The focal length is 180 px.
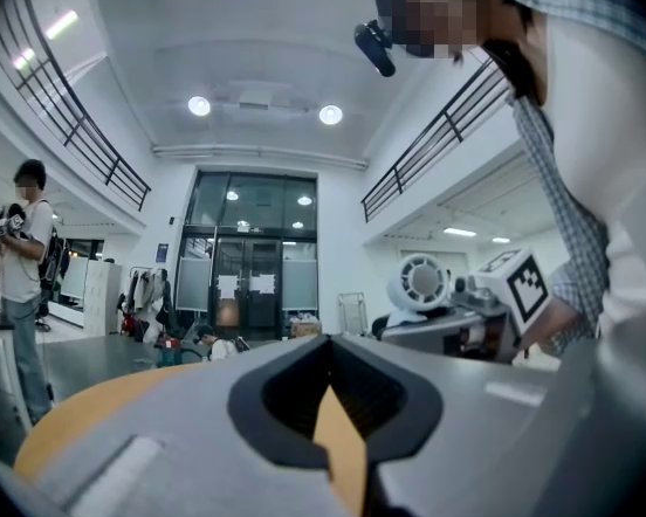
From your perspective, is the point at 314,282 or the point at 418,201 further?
the point at 314,282

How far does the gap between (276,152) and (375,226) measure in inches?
108.49

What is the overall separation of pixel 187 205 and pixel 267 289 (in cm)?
261.7

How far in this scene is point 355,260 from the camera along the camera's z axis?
3.828 meters

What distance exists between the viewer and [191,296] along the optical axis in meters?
3.069

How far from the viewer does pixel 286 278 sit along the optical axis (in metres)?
3.584

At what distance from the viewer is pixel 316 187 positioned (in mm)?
4090

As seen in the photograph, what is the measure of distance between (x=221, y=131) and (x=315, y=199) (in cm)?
282.5

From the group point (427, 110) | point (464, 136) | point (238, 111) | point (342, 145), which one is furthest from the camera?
point (342, 145)

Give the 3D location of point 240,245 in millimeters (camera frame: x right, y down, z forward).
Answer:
(-1744, -276, 3512)

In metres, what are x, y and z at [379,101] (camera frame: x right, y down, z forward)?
(1.183, -3.213, 2.763)

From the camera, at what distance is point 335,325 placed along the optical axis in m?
3.437

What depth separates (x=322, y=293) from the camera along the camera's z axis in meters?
3.530

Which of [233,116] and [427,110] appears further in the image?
[233,116]

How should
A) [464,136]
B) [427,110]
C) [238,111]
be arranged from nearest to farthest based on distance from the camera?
1. [464,136]
2. [427,110]
3. [238,111]

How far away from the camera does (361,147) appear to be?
3958 millimetres

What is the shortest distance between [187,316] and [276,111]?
15.185 feet

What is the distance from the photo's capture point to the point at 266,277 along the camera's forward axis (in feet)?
11.478

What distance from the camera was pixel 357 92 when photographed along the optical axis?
2634mm

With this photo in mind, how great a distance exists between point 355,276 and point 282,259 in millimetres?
1587

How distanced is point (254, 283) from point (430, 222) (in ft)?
12.134

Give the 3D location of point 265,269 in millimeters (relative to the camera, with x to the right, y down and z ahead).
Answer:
(-1190, 235, 3525)

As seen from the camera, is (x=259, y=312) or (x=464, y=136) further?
(x=259, y=312)
